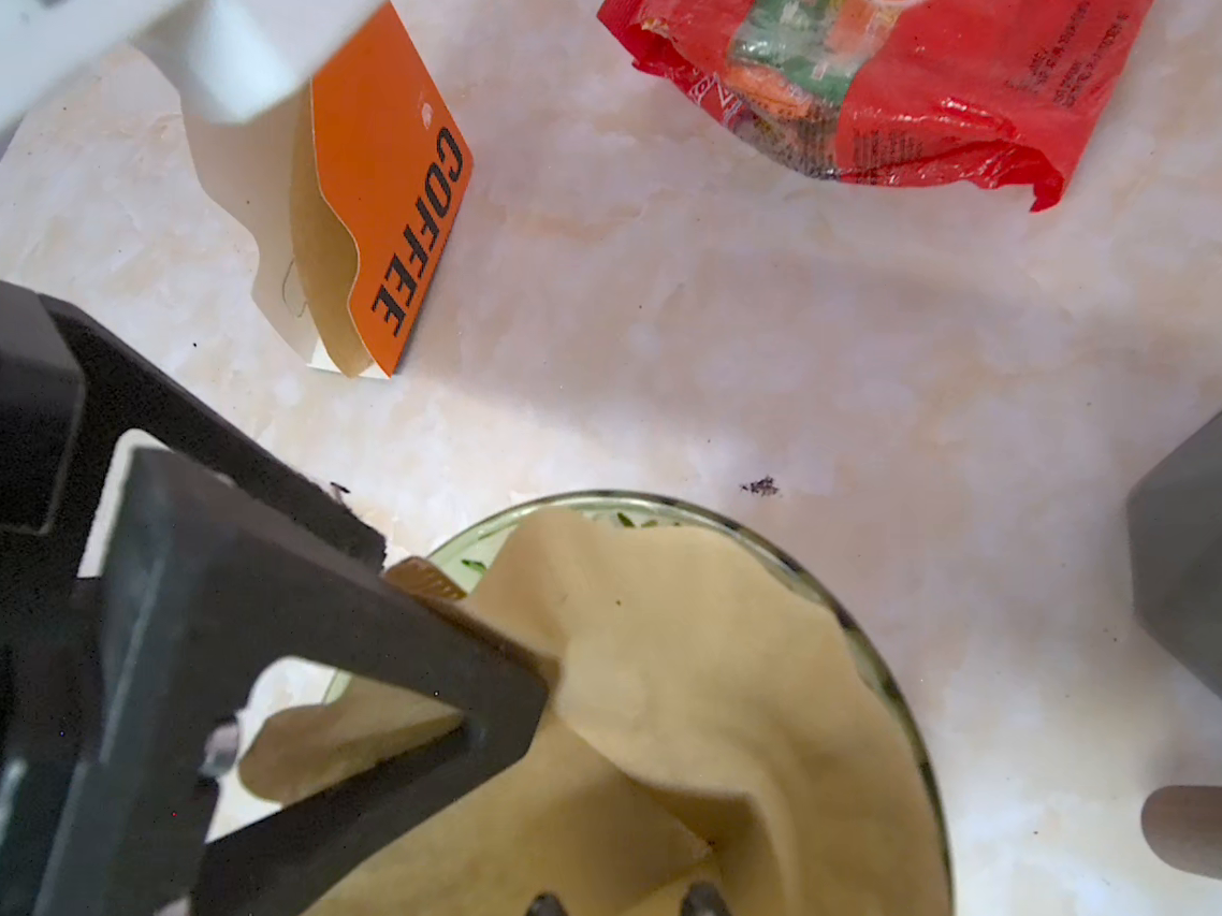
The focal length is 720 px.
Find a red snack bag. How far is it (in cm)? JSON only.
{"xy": [903, 44], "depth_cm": 24.4}
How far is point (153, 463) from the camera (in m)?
0.073
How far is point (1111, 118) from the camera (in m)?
0.254
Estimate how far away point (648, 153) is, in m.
0.310
